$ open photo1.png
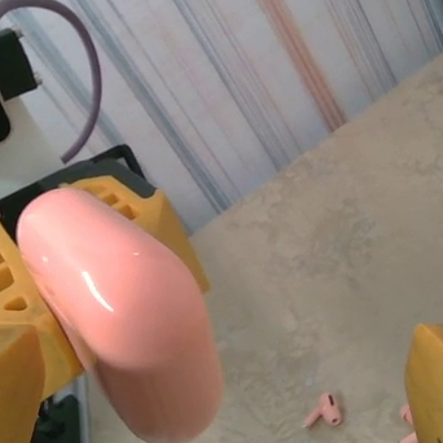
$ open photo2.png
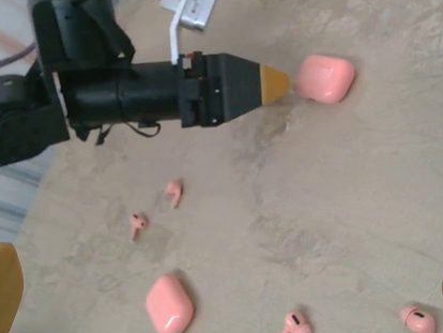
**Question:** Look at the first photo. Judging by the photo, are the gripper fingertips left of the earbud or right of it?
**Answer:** left

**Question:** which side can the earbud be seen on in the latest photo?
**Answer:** right

